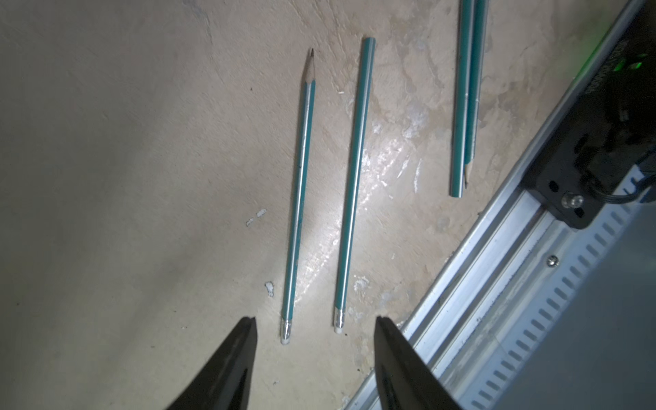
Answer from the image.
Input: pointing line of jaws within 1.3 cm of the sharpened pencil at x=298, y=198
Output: no
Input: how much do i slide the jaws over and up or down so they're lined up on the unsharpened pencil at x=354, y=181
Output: right: 2.2 cm, up: 3.0 cm
